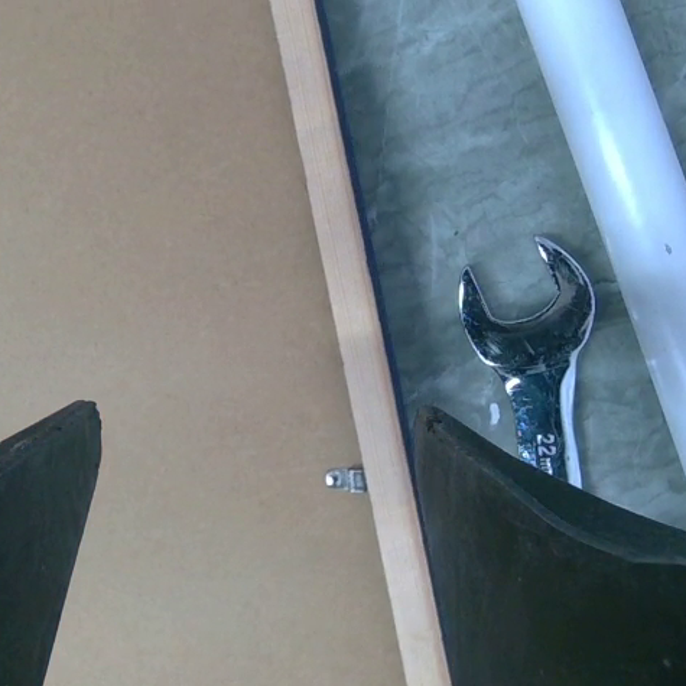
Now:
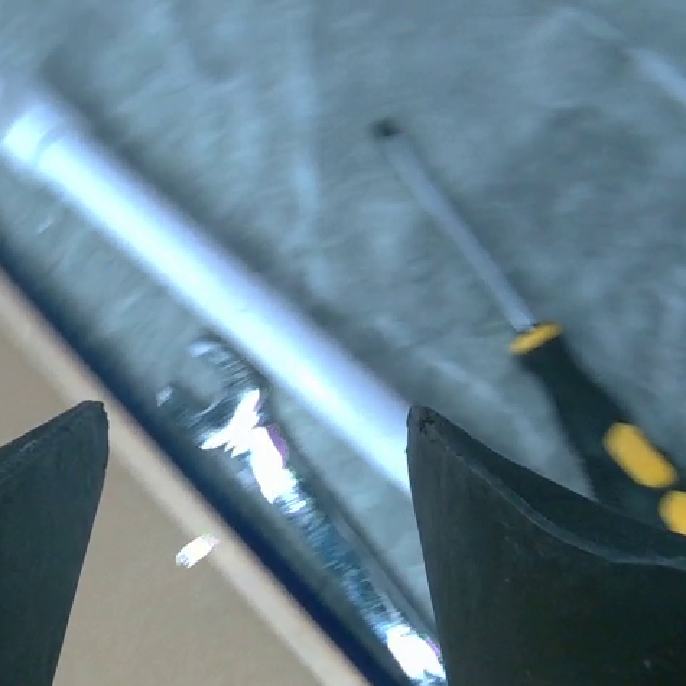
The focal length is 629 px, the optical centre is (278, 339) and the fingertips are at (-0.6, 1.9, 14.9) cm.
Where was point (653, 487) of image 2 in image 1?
out of view
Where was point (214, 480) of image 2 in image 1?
[456, 394]
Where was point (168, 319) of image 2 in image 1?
[520, 190]
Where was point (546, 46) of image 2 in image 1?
out of view
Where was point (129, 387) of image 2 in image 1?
[411, 244]
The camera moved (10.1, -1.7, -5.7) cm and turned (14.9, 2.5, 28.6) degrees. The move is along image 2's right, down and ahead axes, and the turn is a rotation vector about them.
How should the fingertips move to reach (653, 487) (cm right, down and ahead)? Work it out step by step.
In image 1: out of view, so can't triangulate
Depth ≈ 20.1 cm
Right of the camera = (x - centre x) · depth / focal length = (653 - 278) · 20.1 / 629 = 12.0 cm
Down from the camera = (y - centre y) · depth / focal length = (487 - 339) · 20.1 / 629 = 4.7 cm
From the fingertips = (right, down, depth) - fingertips = (12.0, 4.7, 20.1) - (-0.6, 1.9, 14.9) = (12.6, 2.8, 5.2) cm
Between the fingers? no
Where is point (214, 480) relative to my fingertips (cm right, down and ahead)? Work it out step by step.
In image 1: (456, 394)
Lens distortion: small
Without the rotation = (456, 394) rotated by (-14.9, -2.5, -28.6) degrees = (479, 467)
Parallax in x = 479 - 214 = 265 px
Pixels from centre = 479 - 278 = 201 px
Depth = (focal length · move right - pixels from centre · move ahead) / parallax = (629 · 10.1 - 201 · (-5.7)) / 265 = (6352.9 - (-1145.7)) / 265 = 7498.6 / 265 = 28.3 cm
Right of the camera = (x - centre x) · depth / focal length = (214 - 278) · 28.3 / 629 = -2.9 cm
Down from the camera = (y - centre y) · depth / focal length = (480 - 339) · 28.3 / 629 = 6.3 cm
From the fingertips = (right, down, depth) - fingertips = (-2.9, 6.3, 28.3) - (-0.6, 1.9, 14.9) = (-2.3, 4.4, 13.4) cm
Between the fingers? no
